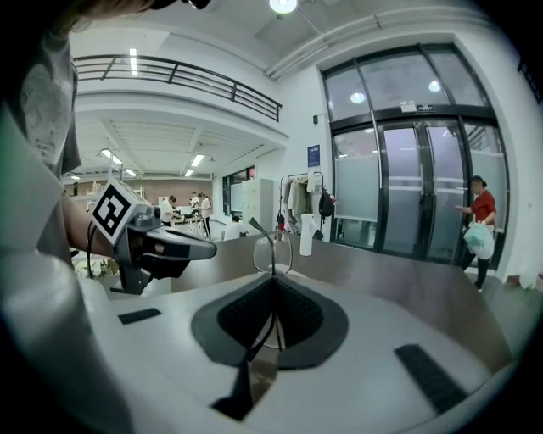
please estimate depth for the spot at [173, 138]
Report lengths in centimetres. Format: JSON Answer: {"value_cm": 251.4}
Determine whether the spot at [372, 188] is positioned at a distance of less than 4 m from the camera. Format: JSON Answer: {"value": true}
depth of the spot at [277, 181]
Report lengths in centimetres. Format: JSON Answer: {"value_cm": 337.0}
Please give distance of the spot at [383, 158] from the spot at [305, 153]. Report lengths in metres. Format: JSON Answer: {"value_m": 1.572}
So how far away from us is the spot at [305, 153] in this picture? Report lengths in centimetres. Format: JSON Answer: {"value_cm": 264.6}
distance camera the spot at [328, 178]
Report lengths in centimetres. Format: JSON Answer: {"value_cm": 237.5}
